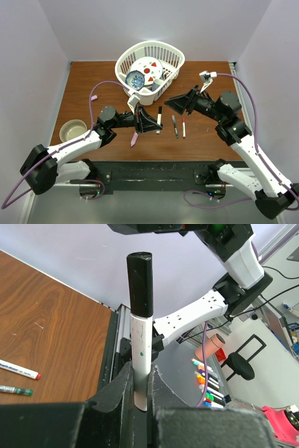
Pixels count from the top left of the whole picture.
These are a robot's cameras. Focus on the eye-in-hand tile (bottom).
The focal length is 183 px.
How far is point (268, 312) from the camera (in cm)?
65.7
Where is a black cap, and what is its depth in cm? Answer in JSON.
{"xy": [140, 282], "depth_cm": 8.6}
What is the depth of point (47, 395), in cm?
35.2
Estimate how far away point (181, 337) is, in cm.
82.2
